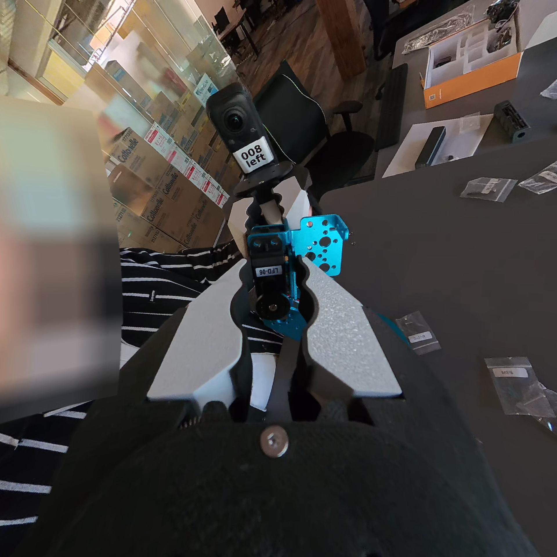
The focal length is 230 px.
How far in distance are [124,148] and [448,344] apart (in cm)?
275.9

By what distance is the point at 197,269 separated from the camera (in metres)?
0.455

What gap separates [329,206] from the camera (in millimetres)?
587

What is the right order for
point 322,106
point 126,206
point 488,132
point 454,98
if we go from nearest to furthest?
point 488,132
point 454,98
point 126,206
point 322,106

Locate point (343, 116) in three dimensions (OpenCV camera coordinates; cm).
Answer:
(44.5, -111.0, 159.8)

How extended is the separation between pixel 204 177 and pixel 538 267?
3.054 meters

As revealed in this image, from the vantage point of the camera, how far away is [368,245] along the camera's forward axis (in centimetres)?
47.5

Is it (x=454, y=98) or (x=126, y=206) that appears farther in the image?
(x=126, y=206)

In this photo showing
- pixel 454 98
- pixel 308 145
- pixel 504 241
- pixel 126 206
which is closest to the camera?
pixel 504 241

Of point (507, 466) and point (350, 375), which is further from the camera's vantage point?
point (507, 466)

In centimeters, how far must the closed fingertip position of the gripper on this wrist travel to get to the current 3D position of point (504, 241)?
39.3

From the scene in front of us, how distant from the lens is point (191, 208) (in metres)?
2.675

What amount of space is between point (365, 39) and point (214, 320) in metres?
4.529

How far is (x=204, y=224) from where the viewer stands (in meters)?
2.811

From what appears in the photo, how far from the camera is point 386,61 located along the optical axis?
8.599ft

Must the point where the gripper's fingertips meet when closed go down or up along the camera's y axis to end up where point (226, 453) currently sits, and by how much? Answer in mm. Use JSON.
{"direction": "down", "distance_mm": 49}

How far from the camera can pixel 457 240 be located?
38.6 cm

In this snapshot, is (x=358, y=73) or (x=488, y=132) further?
(x=358, y=73)

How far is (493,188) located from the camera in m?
0.389

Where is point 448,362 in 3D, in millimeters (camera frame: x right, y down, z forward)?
(234, 116, 321)

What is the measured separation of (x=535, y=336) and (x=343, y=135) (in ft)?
5.846

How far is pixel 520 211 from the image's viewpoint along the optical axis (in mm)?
355

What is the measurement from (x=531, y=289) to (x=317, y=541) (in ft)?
1.394

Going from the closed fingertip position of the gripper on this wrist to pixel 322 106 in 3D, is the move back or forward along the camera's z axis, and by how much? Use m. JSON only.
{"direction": "forward", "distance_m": 2.818}

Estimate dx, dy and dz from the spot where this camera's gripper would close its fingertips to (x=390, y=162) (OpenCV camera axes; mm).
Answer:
(479, -485, 846)

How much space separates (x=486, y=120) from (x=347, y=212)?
2.552 ft

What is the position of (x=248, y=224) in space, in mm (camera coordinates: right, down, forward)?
(-26, -46, 201)
